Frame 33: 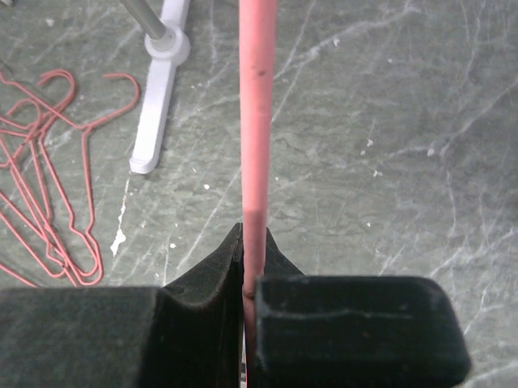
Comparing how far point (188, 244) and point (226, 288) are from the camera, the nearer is point (226, 288).
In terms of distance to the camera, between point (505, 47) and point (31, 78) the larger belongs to point (31, 78).
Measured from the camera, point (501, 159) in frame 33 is 399 mm away.
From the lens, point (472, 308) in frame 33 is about 392 mm away.
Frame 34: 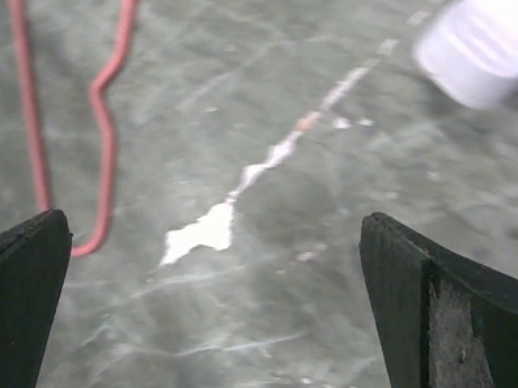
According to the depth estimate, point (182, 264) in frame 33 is 440 mm from the camera.
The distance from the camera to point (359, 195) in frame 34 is 183 mm.
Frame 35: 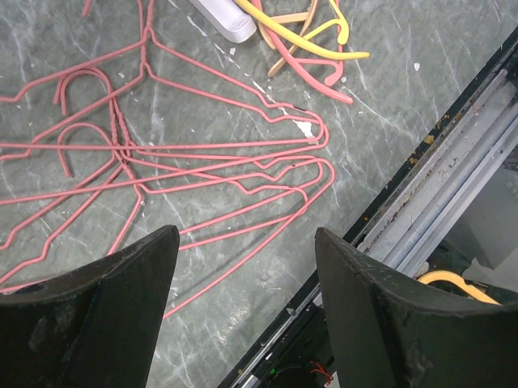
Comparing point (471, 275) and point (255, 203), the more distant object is point (471, 275).
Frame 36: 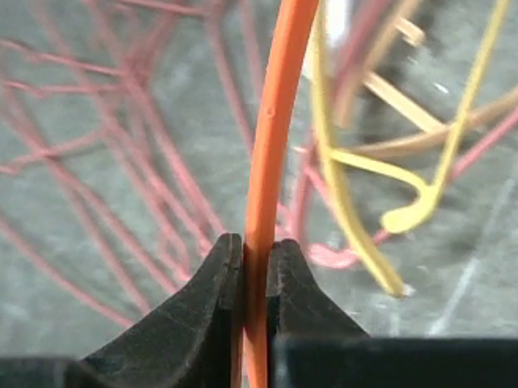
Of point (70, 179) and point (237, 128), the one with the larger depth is point (70, 179).
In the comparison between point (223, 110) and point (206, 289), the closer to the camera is point (206, 289).
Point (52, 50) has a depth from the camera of 581 mm.
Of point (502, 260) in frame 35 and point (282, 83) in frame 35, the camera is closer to point (282, 83) in frame 35.
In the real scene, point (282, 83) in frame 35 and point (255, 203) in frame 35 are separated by 149 mm, point to point.
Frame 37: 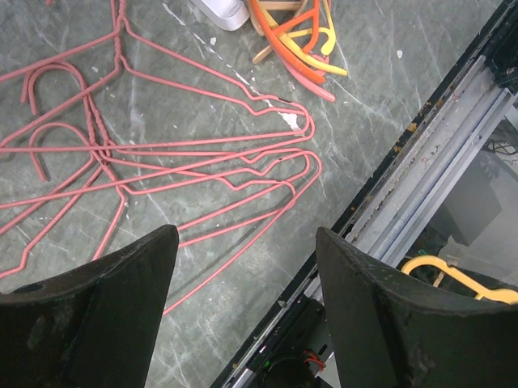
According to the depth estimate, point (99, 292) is 87 mm from the camera.
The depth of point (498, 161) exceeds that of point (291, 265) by 73 mm.
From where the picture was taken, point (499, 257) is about 480 mm away.
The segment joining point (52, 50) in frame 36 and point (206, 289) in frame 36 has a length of 530 mm.
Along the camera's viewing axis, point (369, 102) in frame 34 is 181 mm out.
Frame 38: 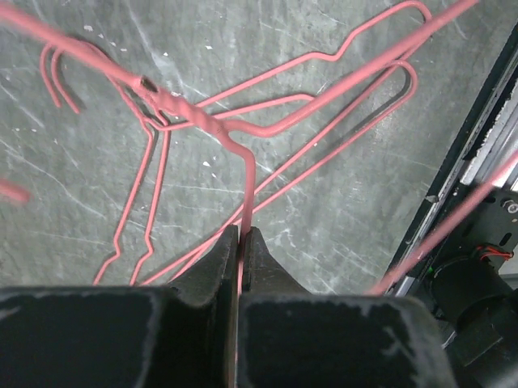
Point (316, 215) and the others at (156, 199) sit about 160 mm from each other.
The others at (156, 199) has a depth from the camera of 314 mm.
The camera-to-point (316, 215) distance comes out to 317 mm.
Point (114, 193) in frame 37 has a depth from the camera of 339 mm.
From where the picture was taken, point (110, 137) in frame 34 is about 220 mm away.
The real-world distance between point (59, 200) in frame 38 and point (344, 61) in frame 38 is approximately 304 mm.
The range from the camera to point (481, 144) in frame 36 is 304 mm.
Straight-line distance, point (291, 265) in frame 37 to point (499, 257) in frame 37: 338 mm.
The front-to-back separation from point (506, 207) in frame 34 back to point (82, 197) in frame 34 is 61 mm.
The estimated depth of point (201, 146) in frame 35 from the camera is 354 mm.
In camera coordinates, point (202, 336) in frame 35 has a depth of 375 mm.
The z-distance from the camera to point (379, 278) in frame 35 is 88 mm.
